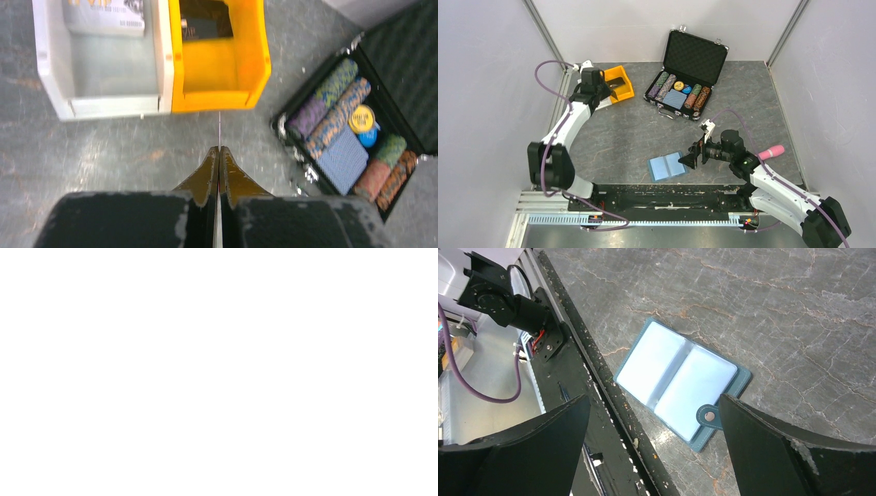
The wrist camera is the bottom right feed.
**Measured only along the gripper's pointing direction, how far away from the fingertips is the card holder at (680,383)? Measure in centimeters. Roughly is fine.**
around 7 cm

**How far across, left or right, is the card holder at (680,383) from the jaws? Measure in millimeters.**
30 mm to the right

